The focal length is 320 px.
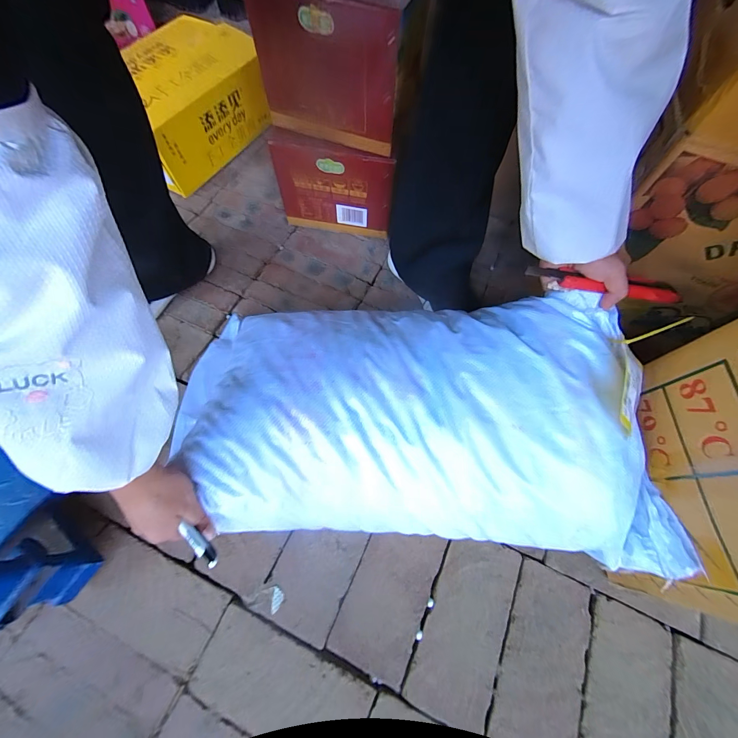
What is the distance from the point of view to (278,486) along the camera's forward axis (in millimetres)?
358

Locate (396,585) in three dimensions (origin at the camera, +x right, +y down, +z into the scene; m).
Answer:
(0.041, 0.316, 0.465)

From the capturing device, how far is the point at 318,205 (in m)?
0.678

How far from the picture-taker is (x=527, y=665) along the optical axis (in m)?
0.433

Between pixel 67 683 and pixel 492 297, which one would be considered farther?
pixel 492 297

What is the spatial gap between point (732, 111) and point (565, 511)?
414 millimetres

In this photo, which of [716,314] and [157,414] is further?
[716,314]

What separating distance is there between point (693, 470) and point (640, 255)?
0.926ft

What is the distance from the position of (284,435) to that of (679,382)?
456 mm

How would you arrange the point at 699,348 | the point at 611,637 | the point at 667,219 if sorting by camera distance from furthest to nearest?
1. the point at 611,637
2. the point at 667,219
3. the point at 699,348

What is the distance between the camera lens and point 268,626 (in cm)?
43.9

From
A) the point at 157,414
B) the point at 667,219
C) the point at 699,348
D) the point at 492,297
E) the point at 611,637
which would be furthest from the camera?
the point at 492,297

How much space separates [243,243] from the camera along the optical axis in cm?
72.5

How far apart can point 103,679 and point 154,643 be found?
64 millimetres

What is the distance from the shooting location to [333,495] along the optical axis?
14.45 inches

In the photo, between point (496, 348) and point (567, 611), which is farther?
point (567, 611)

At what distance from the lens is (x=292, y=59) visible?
0.482 m

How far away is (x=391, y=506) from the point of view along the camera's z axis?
0.371m

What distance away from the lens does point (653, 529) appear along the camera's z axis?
0.374 m

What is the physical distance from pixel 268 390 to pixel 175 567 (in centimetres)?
32.0

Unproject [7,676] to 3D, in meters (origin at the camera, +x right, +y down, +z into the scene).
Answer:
(-0.465, 0.395, 0.409)

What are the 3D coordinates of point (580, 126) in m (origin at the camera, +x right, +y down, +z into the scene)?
(0.170, -0.194, 0.255)

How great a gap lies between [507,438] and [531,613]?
300 millimetres
